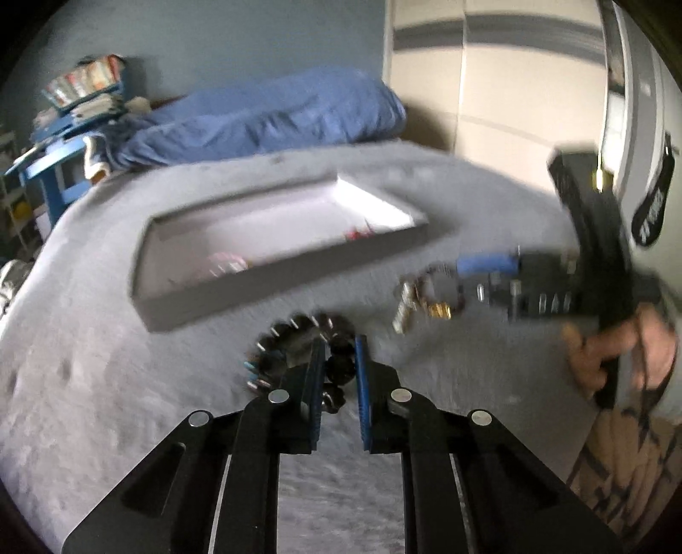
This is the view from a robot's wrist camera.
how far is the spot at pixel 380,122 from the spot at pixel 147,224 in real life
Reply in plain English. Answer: Straight-line distance, the spot at pixel 147,224 to the spot at pixel 380,122: 39.1 inches.
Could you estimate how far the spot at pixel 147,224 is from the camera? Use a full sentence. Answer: The spot at pixel 147,224 is at a depth of 10.0 inches.
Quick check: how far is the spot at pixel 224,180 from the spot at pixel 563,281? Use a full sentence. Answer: A straight line from the spot at pixel 224,180 to the spot at pixel 563,281 would be 23.9 inches long.
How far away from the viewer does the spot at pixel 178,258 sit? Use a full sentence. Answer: By my estimate, the spot at pixel 178,258 is 10.1 inches from the camera.
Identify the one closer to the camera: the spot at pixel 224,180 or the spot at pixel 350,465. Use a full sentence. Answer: Between the spot at pixel 224,180 and the spot at pixel 350,465, the one closer to the camera is the spot at pixel 350,465.
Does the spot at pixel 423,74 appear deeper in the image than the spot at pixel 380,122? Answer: Yes.
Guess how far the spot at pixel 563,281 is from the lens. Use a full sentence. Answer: From where the picture was taken, the spot at pixel 563,281 is about 4.4 inches away.
